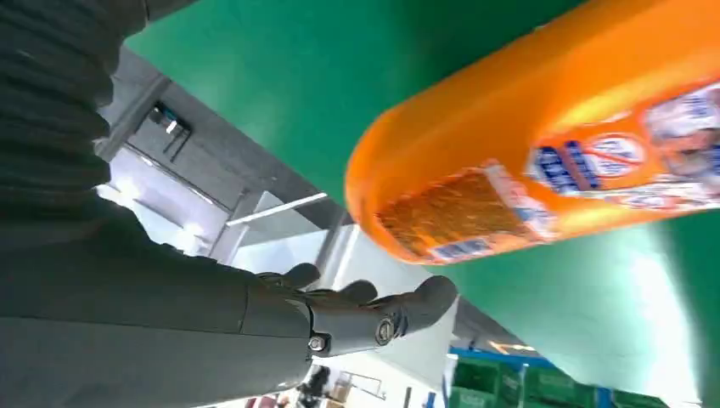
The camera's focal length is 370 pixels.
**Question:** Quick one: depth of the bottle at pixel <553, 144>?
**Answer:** 0.119 m

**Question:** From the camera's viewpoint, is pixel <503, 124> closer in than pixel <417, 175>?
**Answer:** yes

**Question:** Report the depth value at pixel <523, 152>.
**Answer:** 0.125 m

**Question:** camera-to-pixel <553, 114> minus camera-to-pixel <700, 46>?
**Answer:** 0.023 m

